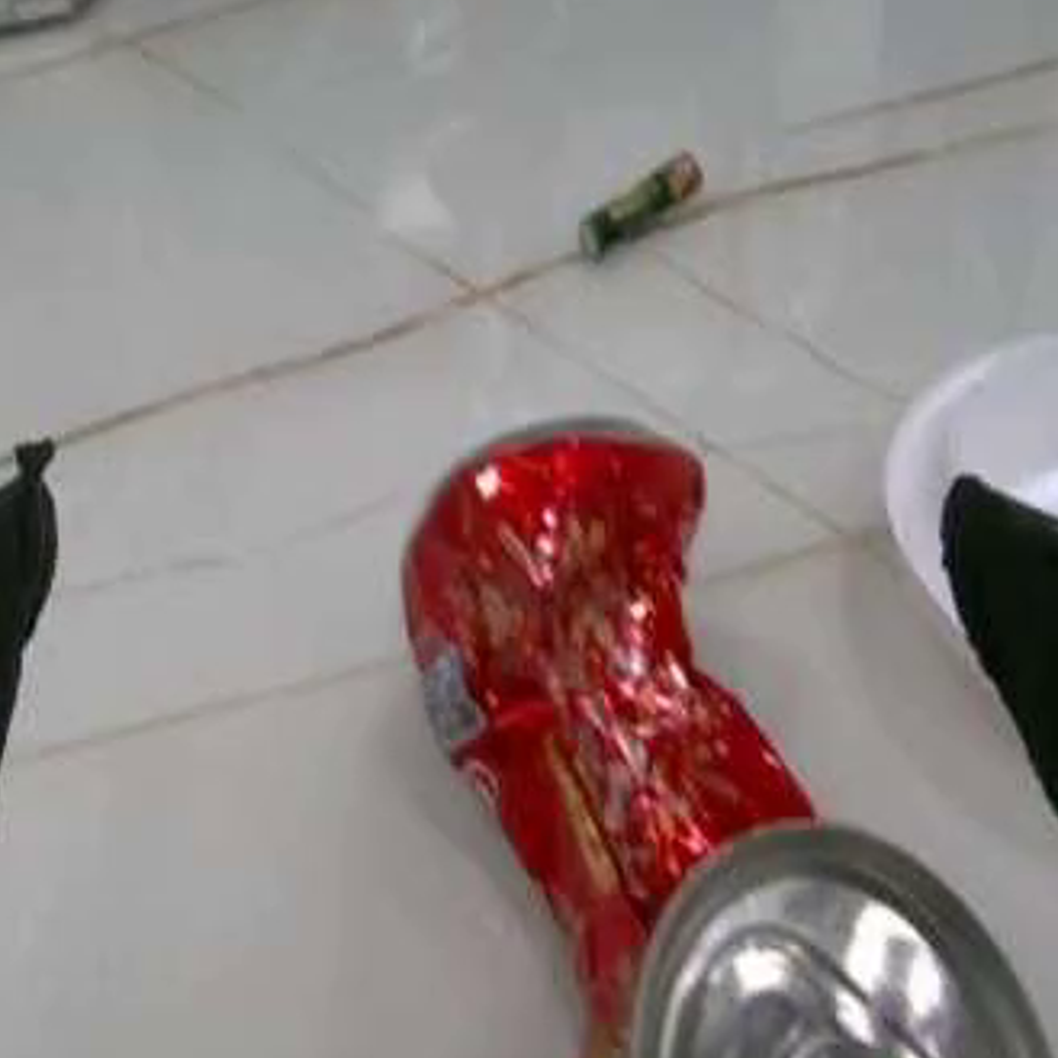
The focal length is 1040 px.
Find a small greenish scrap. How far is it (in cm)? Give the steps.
Pixel: (641, 207)
Edges: (581, 246), (699, 168)
Size in the image = sqrt((699 - 581)**2 + (246 - 168)**2) = 141 px
Real size ~ 4.3 cm
Distance = focal length * real size / size in the image = 1040 * 4.3 / 141 = 31.7 cm
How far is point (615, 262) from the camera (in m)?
0.313
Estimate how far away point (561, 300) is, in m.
0.305
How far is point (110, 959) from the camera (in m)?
0.195
